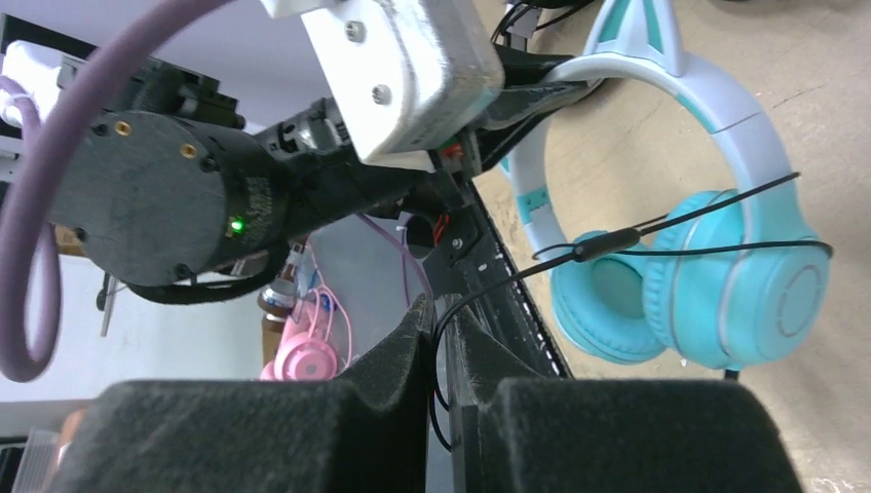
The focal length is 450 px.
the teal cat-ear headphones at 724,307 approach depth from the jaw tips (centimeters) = 1.9
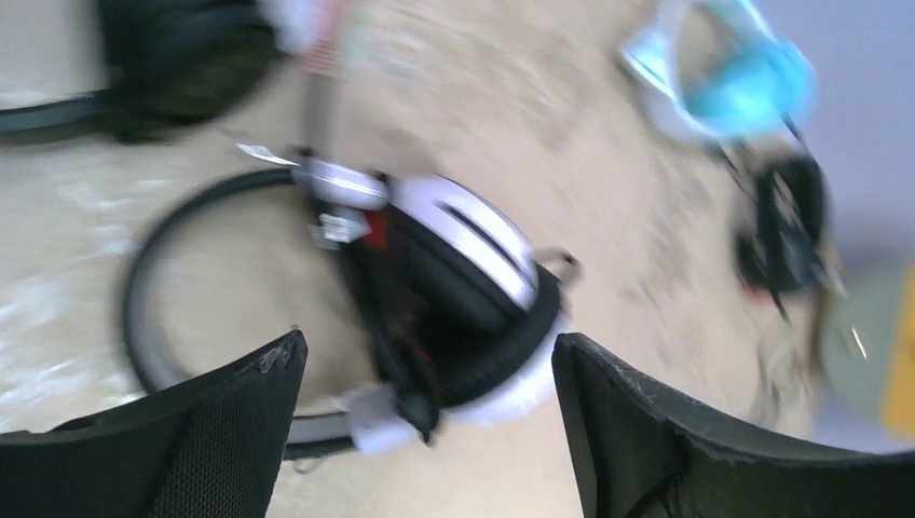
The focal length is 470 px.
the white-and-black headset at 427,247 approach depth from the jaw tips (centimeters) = 6.0
